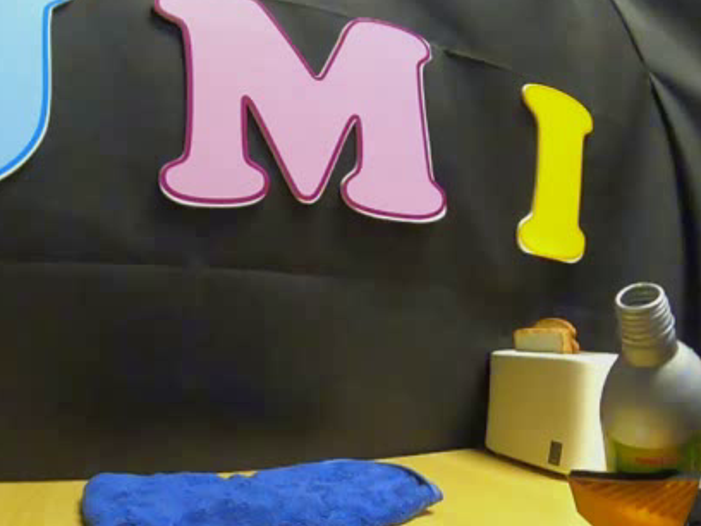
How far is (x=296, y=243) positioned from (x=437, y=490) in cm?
34.1

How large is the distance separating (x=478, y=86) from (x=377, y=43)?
176mm

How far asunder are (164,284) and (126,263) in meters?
0.048

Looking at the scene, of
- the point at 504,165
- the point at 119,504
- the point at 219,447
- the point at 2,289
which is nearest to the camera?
the point at 119,504

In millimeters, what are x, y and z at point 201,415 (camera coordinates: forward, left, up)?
(594, 168, -199)

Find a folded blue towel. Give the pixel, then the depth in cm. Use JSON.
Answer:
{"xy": [255, 504], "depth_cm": 44.1}

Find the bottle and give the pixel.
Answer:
[653, 432]

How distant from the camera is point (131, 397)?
554 mm

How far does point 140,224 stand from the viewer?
55.5 centimetres

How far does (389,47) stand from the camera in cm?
71.9

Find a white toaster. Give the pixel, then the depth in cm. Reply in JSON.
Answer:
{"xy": [547, 406], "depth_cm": 69.5}

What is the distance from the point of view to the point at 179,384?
58.0 centimetres

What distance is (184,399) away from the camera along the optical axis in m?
0.584

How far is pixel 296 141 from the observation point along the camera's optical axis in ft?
2.101

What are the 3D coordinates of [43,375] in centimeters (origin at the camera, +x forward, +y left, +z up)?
(50.6, 32.3, -13.0)

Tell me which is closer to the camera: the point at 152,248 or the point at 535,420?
the point at 152,248

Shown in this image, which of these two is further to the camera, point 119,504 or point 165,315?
point 165,315

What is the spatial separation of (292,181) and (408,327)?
0.255m

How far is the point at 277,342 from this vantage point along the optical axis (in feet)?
2.090

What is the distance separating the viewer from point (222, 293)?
602 millimetres
